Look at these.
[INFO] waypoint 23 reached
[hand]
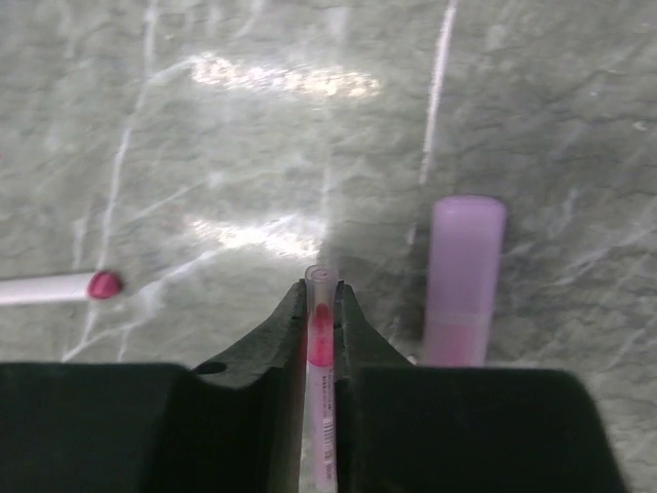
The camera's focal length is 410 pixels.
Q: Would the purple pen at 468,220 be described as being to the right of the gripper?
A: Yes.
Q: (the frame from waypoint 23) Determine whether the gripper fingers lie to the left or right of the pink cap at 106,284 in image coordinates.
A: Right.
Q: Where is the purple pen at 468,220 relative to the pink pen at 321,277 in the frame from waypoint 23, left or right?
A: Right.
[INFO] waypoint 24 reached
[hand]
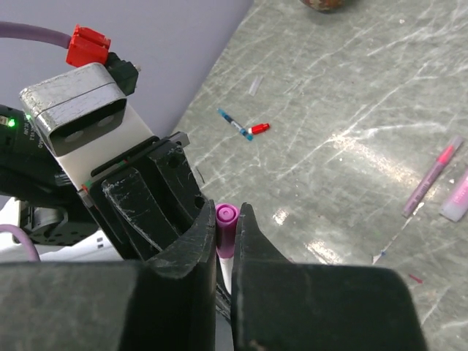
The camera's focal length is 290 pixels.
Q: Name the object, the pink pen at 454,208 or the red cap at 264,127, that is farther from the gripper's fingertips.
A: The red cap.
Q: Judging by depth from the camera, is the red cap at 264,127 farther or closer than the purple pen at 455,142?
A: Farther.
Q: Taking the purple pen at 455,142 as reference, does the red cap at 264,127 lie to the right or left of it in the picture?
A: Left.
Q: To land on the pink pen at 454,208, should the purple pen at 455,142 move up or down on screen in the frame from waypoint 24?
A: Down.
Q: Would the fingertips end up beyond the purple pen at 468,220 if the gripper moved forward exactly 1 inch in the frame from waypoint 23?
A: Yes.
